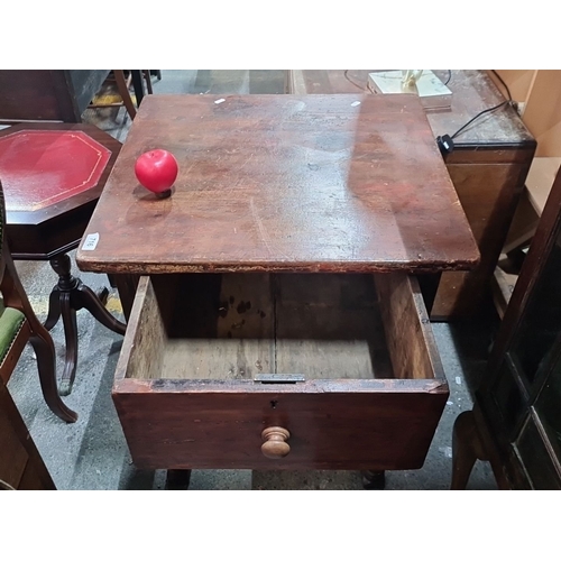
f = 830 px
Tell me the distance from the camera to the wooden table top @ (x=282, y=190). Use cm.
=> 130
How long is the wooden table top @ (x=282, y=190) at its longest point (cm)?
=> 53
